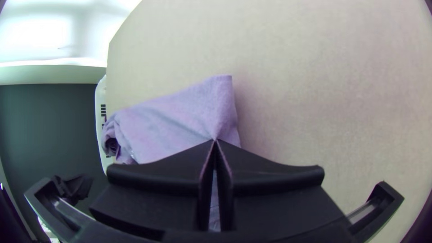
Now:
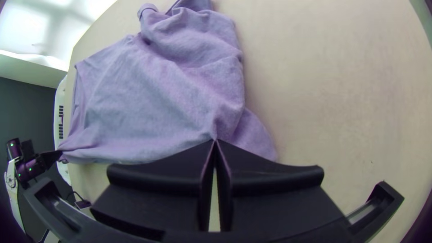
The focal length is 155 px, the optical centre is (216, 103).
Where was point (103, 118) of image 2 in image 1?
hidden
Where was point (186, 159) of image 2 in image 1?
on the gripper
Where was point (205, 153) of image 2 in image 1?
on the gripper
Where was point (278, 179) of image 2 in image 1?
on the gripper
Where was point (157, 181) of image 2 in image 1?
on the gripper
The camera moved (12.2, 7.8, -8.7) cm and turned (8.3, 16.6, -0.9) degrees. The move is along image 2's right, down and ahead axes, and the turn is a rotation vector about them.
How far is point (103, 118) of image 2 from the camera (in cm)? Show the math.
Same point in image 1: hidden, so can't triangulate
Depth ≈ 20.8 cm
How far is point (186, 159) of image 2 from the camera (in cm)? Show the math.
Same point in image 1: it moves with the camera, so can't triangulate
Depth ≈ 6.1 cm
